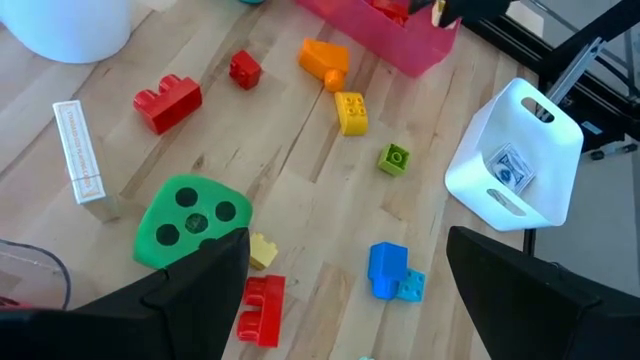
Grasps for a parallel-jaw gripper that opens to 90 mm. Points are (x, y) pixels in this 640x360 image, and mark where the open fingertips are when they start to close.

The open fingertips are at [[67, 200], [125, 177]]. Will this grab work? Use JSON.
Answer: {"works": true}

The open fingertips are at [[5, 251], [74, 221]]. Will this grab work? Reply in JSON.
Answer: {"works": false, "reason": "misses"}

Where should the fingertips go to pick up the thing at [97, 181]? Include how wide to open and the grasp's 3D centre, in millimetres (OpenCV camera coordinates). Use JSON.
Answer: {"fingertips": [[62, 169], [118, 157]], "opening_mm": 43, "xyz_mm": [-206, -17, 285]}

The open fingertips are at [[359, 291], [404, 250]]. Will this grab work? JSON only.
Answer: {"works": true}

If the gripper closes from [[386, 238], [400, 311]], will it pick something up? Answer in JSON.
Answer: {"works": true}

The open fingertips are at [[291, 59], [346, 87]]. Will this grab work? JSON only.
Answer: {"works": true}

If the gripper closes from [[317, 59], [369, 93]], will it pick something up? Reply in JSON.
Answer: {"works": false, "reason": "finger_hits_object"}

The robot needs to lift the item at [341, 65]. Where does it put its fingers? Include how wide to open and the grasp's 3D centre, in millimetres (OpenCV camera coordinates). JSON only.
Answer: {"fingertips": [[313, 82], [349, 61]], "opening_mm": 74, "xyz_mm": [13, -155, 449]}

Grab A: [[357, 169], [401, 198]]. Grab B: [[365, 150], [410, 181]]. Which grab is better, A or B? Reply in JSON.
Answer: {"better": "B", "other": "misses"}

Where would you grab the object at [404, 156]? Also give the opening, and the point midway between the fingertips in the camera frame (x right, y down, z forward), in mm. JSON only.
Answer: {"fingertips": [[369, 152], [409, 164]], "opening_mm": 61, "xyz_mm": [90, -33, 435]}

